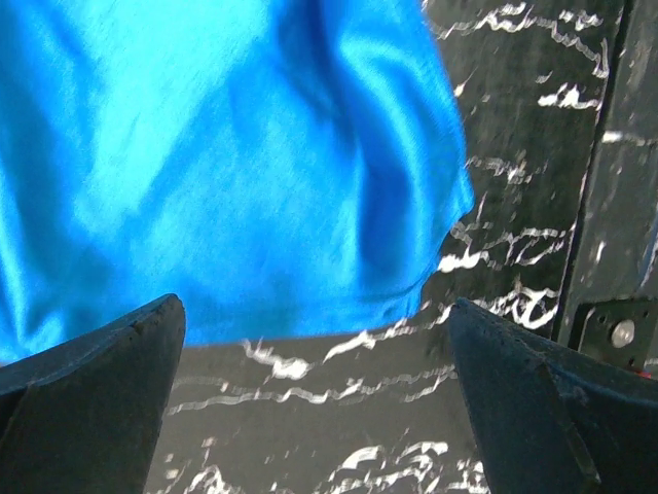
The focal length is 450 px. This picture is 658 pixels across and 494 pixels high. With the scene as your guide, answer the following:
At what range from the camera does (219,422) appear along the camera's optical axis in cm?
25.3

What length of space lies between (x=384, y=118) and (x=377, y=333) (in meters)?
0.135

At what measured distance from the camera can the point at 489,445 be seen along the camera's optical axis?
114 millimetres

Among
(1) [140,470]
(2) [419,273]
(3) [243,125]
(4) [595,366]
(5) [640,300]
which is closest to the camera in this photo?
(4) [595,366]

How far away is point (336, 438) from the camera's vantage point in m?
0.282

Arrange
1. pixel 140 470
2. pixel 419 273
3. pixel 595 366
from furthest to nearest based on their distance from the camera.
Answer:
pixel 419 273
pixel 140 470
pixel 595 366

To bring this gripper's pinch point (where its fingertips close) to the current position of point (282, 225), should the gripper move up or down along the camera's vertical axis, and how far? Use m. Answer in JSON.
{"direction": "up", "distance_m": 0.030}

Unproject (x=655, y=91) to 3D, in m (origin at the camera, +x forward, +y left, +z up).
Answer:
(0.273, -0.200, 0.095)

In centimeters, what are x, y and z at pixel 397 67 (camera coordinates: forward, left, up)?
(17.1, -2.6, 6.9)

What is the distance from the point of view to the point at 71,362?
0.086m

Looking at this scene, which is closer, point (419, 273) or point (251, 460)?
point (419, 273)

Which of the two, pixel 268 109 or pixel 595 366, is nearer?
pixel 595 366

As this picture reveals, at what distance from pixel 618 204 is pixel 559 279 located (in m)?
0.062

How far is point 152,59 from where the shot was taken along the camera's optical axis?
0.185 meters

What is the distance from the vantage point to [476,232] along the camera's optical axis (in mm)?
265

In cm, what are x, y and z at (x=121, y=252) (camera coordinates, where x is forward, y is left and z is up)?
(20.4, 9.6, -0.3)

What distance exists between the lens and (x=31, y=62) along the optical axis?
16.6cm

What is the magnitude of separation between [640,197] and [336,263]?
215 mm

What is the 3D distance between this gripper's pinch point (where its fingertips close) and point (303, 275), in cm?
8.6

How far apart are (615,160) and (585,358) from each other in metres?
0.237

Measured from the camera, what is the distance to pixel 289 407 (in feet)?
0.865

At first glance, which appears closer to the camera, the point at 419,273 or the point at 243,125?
the point at 243,125

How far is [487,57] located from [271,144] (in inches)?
4.89

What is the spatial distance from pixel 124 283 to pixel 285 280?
0.256ft

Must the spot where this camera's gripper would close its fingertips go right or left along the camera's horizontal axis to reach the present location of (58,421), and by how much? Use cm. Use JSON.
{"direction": "left", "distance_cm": 4.4}

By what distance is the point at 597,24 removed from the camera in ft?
0.813

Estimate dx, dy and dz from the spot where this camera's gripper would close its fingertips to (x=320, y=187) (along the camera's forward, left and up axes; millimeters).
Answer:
(74, 0, 49)
